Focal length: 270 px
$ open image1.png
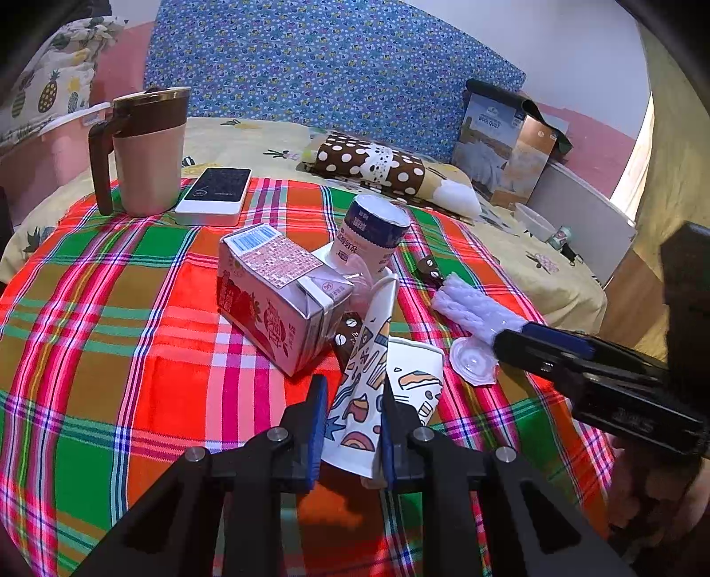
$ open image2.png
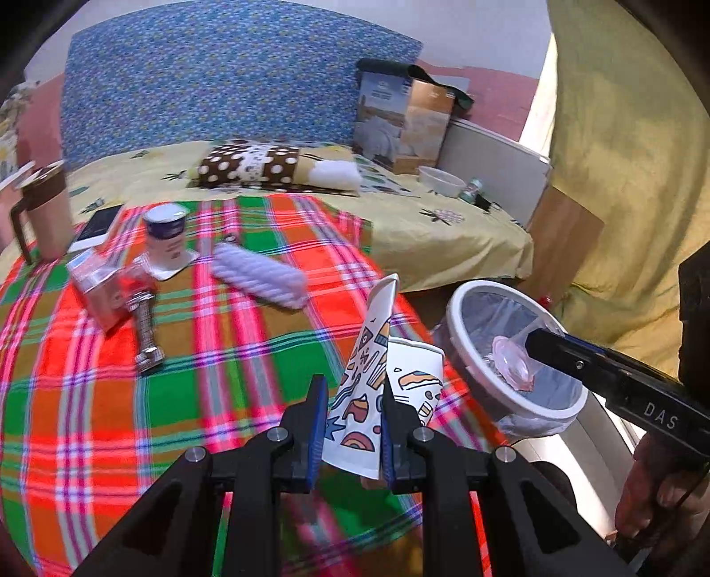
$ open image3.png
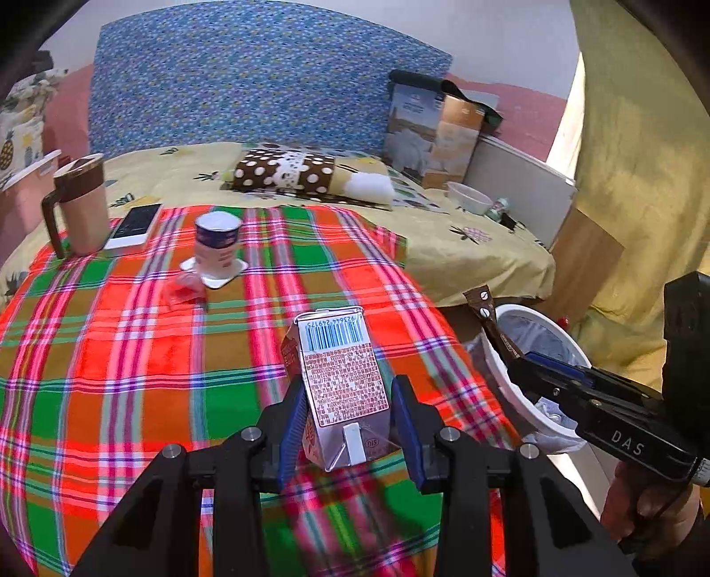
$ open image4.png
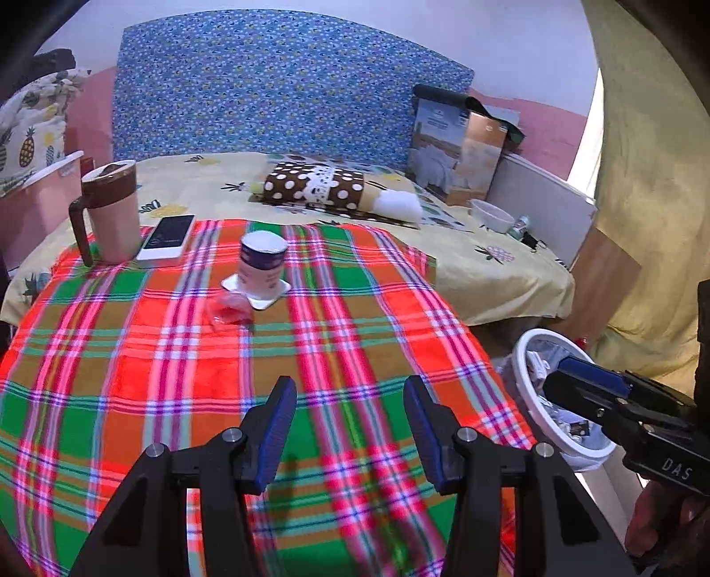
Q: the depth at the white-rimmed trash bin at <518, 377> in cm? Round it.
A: 30
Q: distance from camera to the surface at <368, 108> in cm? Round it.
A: 113
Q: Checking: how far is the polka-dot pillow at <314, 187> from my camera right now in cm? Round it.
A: 70
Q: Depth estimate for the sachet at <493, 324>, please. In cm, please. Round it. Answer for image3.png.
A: 17
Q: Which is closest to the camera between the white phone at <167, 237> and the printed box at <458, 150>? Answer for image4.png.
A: white phone
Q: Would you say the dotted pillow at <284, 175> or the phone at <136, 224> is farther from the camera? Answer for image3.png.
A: dotted pillow
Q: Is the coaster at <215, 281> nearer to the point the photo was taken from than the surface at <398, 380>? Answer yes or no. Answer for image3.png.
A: No
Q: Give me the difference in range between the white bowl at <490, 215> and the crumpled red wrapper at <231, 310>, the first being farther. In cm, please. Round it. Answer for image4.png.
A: 77
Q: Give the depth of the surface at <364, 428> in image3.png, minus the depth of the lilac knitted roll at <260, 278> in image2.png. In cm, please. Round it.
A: -13
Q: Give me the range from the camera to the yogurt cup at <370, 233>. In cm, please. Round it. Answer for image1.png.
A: 19
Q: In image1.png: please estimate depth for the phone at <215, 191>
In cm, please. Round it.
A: 26
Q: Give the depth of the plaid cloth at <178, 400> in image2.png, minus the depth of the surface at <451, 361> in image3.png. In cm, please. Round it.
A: -11
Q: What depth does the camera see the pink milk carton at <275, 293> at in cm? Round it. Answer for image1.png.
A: 12
